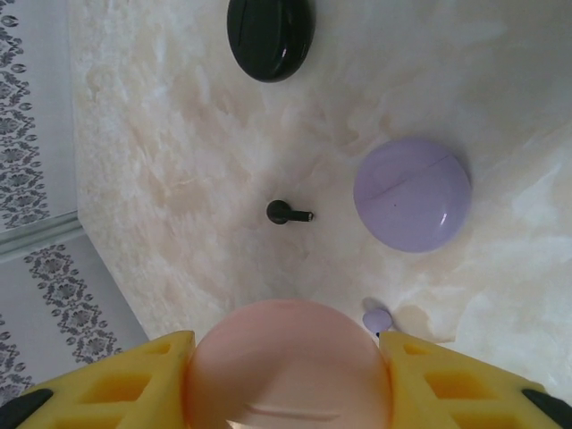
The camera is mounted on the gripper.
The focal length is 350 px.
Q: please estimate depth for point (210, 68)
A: About 23.0cm
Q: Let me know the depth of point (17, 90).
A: About 43.7cm
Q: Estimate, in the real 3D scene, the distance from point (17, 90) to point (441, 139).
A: About 51.4cm
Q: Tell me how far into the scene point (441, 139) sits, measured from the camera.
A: About 14.2cm
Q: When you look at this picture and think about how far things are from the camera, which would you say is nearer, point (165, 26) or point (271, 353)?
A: Point (271, 353)
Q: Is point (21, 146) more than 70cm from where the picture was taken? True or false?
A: False
